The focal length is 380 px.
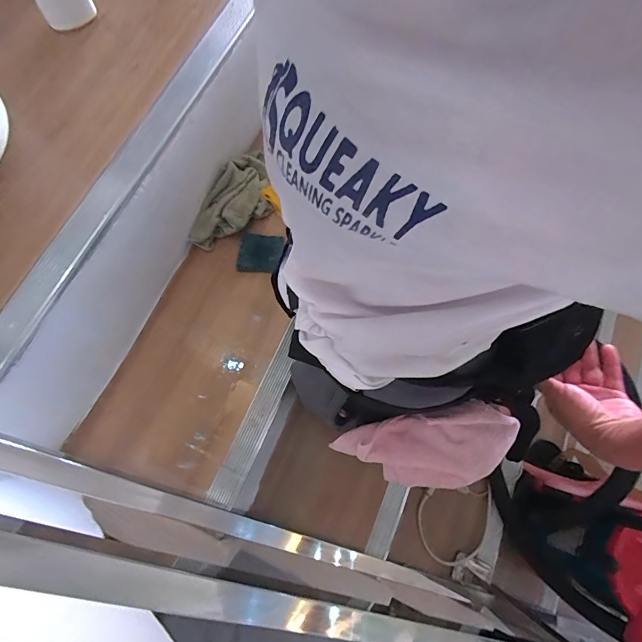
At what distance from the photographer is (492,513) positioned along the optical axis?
0.921 metres

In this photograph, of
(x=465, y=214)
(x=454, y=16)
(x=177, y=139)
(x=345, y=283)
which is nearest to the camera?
(x=454, y=16)

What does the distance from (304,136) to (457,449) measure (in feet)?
1.241

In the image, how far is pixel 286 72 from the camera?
0.499ft

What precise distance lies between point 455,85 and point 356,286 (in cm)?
15.3

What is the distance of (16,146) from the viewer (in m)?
0.494

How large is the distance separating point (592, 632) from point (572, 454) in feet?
1.628

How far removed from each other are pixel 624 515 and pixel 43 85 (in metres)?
1.261

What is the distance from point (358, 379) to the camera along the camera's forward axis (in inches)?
13.42

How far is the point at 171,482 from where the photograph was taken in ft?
1.869

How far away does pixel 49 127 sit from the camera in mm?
508

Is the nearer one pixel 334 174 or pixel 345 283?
pixel 334 174

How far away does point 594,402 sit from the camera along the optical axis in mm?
374

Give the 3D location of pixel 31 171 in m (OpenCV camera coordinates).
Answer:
(-0.369, -0.190, 0.490)

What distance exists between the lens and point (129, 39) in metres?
0.560

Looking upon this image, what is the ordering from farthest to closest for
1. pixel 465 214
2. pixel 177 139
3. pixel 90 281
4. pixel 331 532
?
pixel 331 532 > pixel 177 139 > pixel 90 281 > pixel 465 214

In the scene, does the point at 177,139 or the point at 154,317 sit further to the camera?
the point at 154,317

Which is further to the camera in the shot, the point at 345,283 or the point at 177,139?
the point at 177,139

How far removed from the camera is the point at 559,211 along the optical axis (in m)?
0.125

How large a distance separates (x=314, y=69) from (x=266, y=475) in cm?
72.0

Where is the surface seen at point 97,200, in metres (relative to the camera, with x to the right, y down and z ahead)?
(-0.279, -0.150, 0.481)

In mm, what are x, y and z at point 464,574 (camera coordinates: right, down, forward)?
(322, 570, 867)

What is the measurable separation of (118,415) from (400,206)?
59.8 cm
